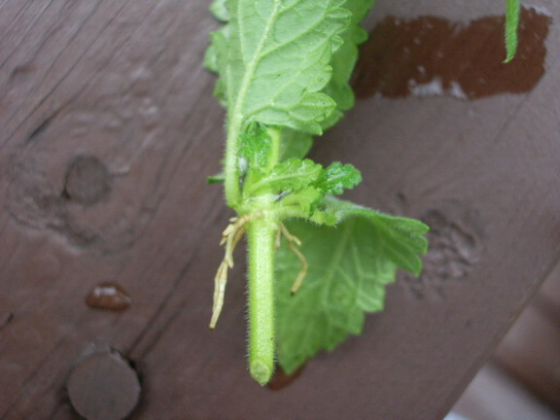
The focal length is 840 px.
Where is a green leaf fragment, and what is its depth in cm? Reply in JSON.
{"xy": [340, 278], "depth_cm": 12.9}
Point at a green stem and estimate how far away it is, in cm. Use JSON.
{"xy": [261, 297], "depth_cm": 11.0}
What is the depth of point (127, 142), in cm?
12.9
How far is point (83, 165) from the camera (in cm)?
13.0
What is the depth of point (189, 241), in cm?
13.1
